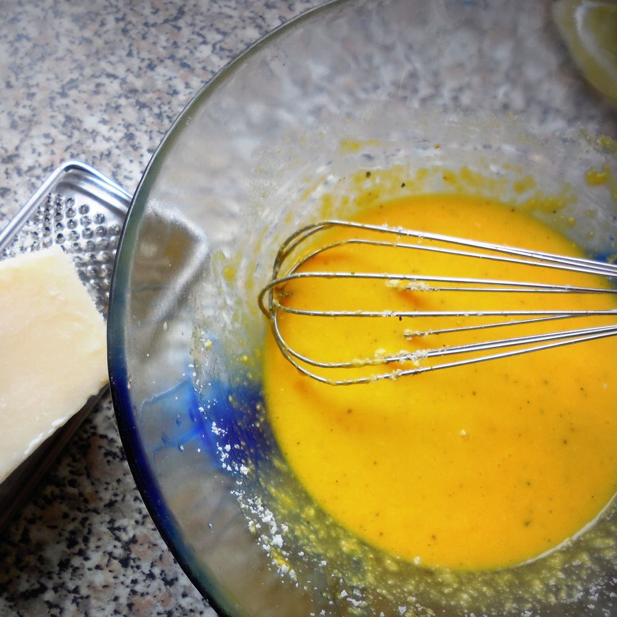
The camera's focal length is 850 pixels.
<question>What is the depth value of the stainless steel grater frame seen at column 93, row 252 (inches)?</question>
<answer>The depth is 12 inches.</answer>
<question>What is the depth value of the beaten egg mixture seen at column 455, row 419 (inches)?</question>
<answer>The depth is 12 inches.</answer>
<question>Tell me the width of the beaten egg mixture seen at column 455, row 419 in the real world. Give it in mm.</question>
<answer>It's about 135 millimeters across.</answer>
